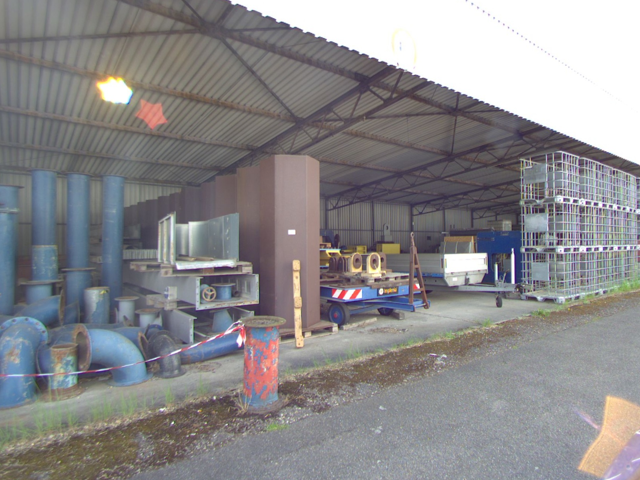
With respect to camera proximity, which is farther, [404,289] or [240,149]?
[240,149]

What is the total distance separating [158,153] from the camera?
14.1 metres

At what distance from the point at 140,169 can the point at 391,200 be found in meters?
15.7

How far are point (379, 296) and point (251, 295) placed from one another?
217 cm

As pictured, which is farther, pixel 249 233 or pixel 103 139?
pixel 103 139

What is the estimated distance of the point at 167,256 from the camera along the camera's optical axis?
19.3 feet

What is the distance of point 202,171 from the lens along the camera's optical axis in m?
16.8

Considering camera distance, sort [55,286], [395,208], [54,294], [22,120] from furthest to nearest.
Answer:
1. [395,208]
2. [22,120]
3. [55,286]
4. [54,294]

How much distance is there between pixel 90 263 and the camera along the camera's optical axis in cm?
660

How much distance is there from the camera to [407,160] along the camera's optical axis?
17282 mm

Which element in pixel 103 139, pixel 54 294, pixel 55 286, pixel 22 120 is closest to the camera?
pixel 54 294

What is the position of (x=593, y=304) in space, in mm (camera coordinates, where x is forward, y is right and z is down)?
(8807, 6108, 1398)

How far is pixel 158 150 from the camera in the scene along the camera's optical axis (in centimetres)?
1388

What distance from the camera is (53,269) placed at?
19.2 feet

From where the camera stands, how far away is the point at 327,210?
2297 centimetres

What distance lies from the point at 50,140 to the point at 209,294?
405 inches

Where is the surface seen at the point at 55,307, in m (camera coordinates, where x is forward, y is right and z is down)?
(6.26, -4.07, 1.00)

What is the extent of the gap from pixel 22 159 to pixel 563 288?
1745 centimetres

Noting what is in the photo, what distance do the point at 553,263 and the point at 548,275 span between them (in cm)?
162

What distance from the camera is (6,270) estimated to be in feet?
17.1

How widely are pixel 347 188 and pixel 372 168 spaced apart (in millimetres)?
3345

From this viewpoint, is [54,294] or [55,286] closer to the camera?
[54,294]

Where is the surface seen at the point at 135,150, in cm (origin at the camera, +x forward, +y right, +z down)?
(1378, -632, -294)
